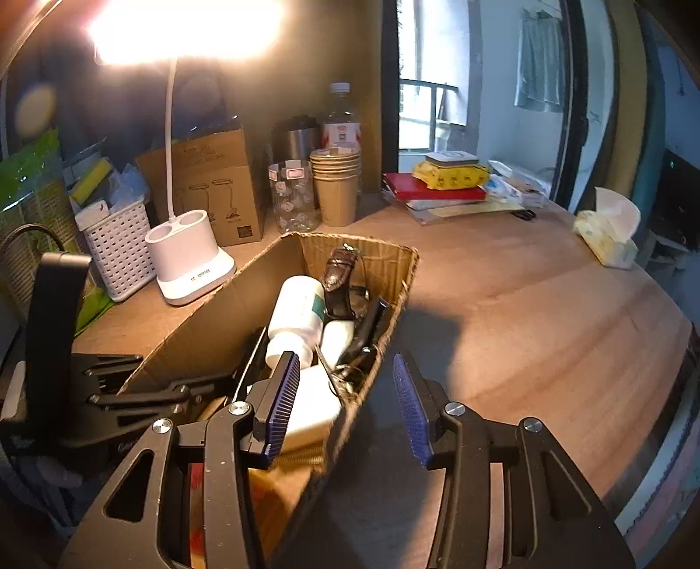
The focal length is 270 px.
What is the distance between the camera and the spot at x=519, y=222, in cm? 41.0cm
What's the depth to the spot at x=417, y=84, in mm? 1708mm
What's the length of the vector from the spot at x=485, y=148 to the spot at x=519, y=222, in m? 2.078m
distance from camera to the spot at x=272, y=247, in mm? 237mm
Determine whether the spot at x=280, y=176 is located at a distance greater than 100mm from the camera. Yes
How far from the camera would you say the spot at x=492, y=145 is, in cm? 190.4cm
